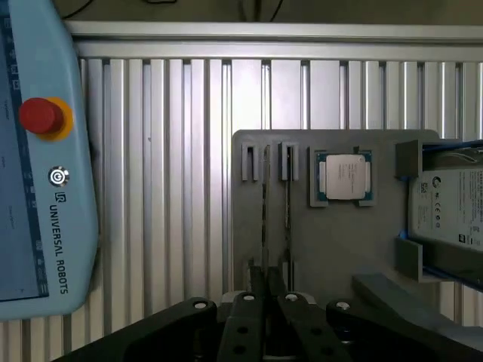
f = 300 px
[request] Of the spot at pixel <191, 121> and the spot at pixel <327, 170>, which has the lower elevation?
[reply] The spot at pixel <191, 121>
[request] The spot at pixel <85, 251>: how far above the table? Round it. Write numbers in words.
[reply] Three centimetres
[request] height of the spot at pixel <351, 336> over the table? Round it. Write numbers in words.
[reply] Twenty centimetres
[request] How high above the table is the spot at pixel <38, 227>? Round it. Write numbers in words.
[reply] Three centimetres
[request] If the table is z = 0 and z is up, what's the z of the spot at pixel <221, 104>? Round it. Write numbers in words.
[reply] Zero centimetres
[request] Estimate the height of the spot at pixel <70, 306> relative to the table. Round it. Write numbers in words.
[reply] Three centimetres
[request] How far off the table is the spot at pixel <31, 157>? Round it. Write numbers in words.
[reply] Four centimetres
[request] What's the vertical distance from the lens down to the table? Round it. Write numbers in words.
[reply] Thirty centimetres
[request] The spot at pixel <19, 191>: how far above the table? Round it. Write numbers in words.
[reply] Three centimetres
